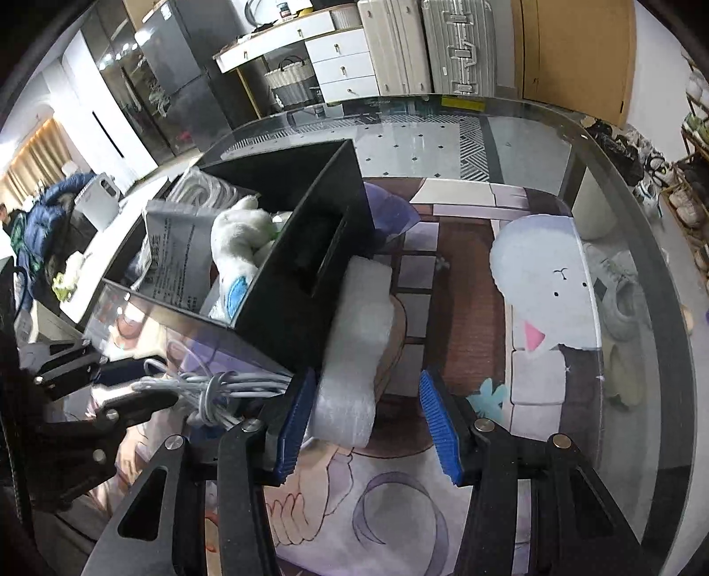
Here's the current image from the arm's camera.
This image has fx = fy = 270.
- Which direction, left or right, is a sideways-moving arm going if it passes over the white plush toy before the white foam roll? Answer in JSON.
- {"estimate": "right"}
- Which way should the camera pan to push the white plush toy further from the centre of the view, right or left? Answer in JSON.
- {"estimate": "right"}
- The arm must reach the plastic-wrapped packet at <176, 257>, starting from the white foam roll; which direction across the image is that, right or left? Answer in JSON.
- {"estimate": "left"}
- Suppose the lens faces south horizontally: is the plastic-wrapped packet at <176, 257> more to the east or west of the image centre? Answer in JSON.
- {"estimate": "east"}
